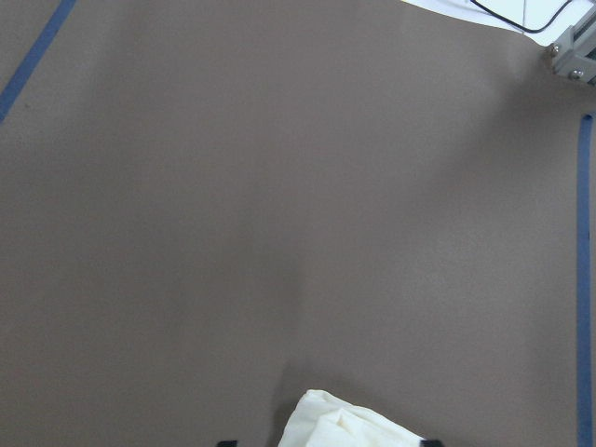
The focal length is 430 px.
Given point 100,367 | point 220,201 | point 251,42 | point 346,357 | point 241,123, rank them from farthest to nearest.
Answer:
point 251,42
point 241,123
point 220,201
point 346,357
point 100,367

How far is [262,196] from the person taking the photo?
0.908ft

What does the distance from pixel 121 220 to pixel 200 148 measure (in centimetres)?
6.7

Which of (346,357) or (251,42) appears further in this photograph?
(251,42)

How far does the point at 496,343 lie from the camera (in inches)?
10.49

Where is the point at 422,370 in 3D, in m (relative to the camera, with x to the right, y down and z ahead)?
(0.072, 0.084, 0.253)

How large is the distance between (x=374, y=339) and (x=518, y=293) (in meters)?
0.103

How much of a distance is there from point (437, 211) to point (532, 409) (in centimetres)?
13.2

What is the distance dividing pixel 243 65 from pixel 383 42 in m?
0.112

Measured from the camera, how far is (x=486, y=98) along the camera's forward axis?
0.333 metres

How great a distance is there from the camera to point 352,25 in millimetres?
338

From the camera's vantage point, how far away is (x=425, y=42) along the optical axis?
34.3 cm

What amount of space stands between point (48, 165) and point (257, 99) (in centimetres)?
13.9

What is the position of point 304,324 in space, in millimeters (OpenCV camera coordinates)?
(3, 57, 252)

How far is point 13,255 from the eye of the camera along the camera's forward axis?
242mm

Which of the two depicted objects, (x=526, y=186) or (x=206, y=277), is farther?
(x=526, y=186)

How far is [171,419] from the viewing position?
0.738ft

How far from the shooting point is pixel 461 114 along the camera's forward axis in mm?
324

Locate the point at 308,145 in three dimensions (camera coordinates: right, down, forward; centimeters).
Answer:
(0.7, -5.5, 29.5)

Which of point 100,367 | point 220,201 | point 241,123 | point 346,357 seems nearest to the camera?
point 100,367

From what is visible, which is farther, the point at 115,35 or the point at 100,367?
the point at 115,35

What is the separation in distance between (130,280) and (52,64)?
160 mm

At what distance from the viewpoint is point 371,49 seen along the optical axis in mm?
333
